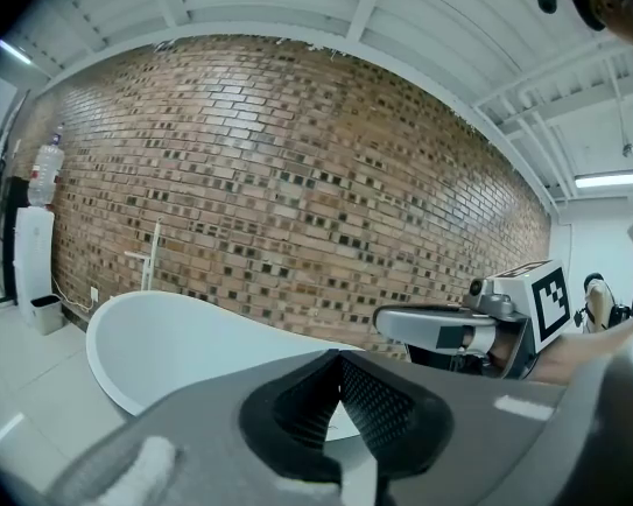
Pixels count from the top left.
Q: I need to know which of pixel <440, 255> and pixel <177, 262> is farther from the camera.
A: pixel <440, 255>
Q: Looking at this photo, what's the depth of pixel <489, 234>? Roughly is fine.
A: approximately 1064mm
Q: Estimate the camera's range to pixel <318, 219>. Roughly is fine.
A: approximately 906mm
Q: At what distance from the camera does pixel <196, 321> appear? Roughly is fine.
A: approximately 745mm
